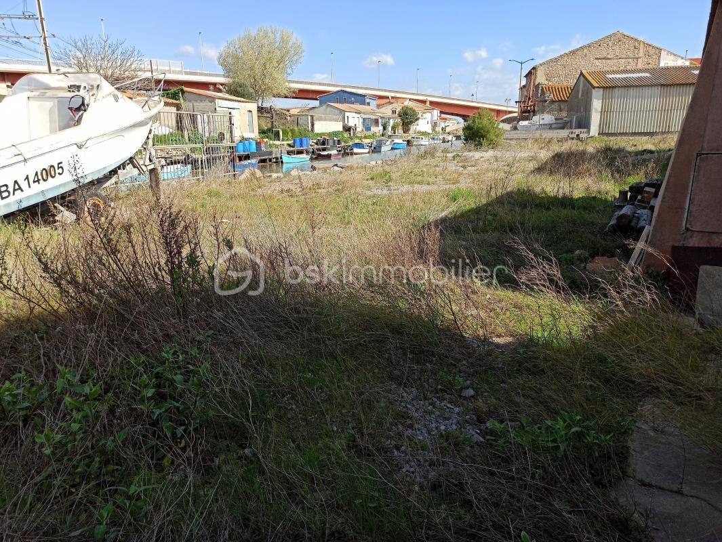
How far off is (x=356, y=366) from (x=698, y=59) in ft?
199

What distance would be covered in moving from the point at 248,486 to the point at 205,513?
277 millimetres

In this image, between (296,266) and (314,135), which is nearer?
(296,266)

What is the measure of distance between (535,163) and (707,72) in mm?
13490

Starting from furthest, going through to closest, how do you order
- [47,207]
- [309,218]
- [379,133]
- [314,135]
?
1. [379,133]
2. [314,135]
3. [47,207]
4. [309,218]

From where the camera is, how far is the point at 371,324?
14.0 feet

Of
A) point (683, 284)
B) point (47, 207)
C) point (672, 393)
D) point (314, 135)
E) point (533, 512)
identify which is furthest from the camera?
point (314, 135)

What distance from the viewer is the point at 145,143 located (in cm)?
1209

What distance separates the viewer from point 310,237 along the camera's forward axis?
6.87 metres

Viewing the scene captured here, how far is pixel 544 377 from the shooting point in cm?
354

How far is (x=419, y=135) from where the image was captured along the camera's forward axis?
6738 centimetres

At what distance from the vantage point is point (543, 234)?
25.7 ft

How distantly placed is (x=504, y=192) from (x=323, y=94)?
7330 cm

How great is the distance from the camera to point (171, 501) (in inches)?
97.0

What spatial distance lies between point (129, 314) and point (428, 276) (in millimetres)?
2789

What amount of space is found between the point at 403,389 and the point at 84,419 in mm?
2034

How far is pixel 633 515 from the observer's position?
239 centimetres

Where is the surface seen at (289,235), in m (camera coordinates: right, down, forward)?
(-0.97, -0.48, 6.55)

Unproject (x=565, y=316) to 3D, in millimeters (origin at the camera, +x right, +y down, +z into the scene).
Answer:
(1865, 417, 4441)

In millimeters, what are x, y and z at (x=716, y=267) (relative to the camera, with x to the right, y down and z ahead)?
(3281, -34, 4504)

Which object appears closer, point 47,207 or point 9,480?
point 9,480

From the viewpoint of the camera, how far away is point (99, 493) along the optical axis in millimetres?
2529

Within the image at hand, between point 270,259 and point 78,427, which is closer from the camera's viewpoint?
point 78,427
